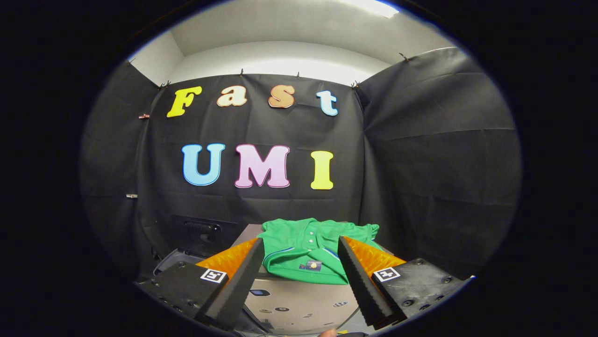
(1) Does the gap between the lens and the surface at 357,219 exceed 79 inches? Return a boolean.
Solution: false
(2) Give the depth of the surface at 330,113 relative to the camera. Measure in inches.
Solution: 43.1
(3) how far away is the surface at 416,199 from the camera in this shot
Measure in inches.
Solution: 24.3
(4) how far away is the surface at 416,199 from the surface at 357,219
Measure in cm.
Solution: 52.0
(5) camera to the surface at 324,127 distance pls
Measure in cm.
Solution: 108.7
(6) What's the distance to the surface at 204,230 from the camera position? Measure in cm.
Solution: 49.2
